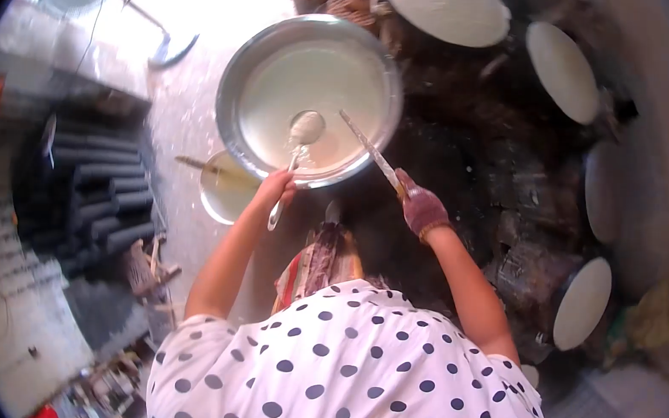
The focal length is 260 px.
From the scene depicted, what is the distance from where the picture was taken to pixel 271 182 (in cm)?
52.4

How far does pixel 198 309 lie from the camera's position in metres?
0.355

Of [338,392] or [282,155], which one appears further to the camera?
[282,155]

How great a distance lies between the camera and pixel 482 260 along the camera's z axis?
130.0 cm

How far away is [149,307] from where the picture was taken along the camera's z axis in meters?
1.327

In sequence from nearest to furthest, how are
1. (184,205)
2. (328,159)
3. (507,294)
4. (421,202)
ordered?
(421,202) < (328,159) < (507,294) < (184,205)

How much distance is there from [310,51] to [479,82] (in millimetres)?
710

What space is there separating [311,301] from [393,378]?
0.469ft

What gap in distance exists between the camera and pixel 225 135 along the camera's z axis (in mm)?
708

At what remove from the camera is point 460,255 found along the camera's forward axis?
1.377 ft

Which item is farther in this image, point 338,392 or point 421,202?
point 421,202

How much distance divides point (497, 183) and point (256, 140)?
45.58 inches

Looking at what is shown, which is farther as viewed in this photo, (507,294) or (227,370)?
(507,294)

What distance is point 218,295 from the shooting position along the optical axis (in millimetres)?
386

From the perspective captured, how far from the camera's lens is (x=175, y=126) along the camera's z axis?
1414mm

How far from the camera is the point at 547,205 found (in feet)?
2.559

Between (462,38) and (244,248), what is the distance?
2.482 ft

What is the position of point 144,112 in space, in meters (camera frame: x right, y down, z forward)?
(-1.339, -0.675, 1.378)

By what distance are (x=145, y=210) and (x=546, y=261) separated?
2184 millimetres

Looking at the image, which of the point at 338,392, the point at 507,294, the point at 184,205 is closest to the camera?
the point at 338,392

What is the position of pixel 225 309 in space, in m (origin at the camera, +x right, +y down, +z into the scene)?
(-0.184, 0.167, 0.385)

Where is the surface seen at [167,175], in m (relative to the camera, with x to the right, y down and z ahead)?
(-1.099, -0.223, 1.449)

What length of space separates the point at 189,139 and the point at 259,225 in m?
1.279
